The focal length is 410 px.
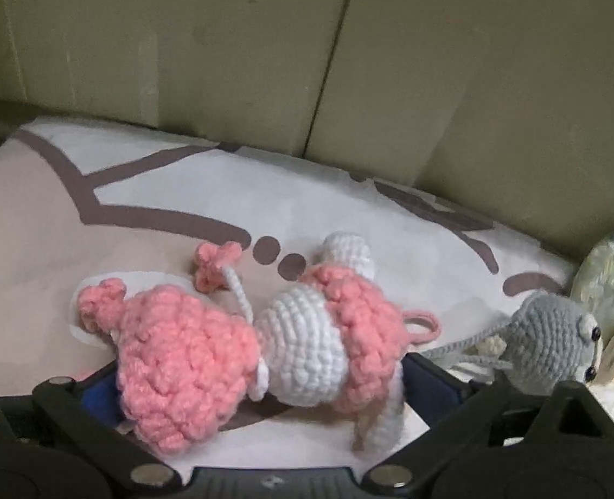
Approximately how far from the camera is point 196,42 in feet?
0.601

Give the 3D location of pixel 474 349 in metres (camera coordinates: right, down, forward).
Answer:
(0.083, 0.048, 0.182)

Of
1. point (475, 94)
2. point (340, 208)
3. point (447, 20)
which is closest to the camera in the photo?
point (447, 20)

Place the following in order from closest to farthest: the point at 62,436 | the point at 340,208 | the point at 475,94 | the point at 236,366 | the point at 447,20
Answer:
1. the point at 62,436
2. the point at 236,366
3. the point at 447,20
4. the point at 475,94
5. the point at 340,208

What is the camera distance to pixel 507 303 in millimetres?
205

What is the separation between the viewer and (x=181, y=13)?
6.71 inches

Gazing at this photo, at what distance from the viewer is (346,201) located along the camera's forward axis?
0.215 meters

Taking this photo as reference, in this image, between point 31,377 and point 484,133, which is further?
point 484,133

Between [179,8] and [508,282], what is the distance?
229 mm

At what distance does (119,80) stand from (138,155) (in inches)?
2.03

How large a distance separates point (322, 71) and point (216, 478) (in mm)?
182

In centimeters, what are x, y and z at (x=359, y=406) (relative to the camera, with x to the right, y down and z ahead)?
(1.9, 5.4, 13.1)

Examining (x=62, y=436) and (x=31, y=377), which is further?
(x=31, y=377)

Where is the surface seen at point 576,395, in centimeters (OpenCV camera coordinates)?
(6.9, 3.5, 8.1)

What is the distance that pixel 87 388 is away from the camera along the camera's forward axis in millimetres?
95

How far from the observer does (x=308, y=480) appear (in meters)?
0.060

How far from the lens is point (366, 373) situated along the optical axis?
126mm

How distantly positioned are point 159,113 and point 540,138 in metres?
0.217

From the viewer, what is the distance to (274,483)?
5.9cm

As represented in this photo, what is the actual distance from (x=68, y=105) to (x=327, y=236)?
0.187 meters

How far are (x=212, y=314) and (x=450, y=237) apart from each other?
14.6 cm

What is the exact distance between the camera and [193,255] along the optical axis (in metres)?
0.178
